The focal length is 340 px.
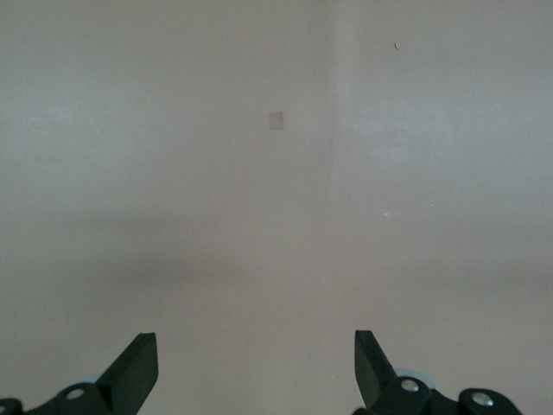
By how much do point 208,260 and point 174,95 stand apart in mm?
284

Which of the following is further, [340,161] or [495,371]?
[495,371]

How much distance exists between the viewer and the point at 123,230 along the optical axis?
1.897 ft

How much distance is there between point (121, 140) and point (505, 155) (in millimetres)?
652

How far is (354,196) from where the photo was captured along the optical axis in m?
0.576

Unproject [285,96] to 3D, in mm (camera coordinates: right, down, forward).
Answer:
(11, -189, 551)

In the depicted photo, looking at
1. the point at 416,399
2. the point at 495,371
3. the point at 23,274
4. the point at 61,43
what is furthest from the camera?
the point at 495,371

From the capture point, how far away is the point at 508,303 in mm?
609

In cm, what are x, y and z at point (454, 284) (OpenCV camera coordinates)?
(31.8, 13.2, 60.2)

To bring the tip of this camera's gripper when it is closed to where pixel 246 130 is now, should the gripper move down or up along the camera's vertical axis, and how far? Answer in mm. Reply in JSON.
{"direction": "up", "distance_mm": 197}

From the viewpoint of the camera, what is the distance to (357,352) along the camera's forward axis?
0.483 ft

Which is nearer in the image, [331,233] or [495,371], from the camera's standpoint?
[331,233]

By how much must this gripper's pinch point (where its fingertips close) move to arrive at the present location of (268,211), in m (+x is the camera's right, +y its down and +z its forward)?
(-0.008, -0.062, 0.414)

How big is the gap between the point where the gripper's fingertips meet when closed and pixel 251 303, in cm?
45.2

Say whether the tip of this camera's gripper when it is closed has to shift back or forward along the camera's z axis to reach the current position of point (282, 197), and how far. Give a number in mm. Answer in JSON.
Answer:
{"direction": "forward", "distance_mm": 411}

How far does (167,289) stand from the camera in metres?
0.595

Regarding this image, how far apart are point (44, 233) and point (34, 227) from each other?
0.019m

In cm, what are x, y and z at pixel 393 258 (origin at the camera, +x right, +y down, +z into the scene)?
(20.3, 8.5, 59.3)

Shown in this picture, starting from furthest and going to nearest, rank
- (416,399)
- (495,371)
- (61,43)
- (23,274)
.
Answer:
(495,371) → (23,274) → (61,43) → (416,399)

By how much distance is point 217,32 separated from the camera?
1.756 feet

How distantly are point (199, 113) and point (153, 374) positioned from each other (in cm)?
47.5

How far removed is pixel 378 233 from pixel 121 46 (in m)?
0.527

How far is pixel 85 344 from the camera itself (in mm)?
605

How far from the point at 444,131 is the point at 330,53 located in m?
0.233

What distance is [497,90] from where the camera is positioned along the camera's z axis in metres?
0.555

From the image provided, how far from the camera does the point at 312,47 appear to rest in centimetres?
54.1
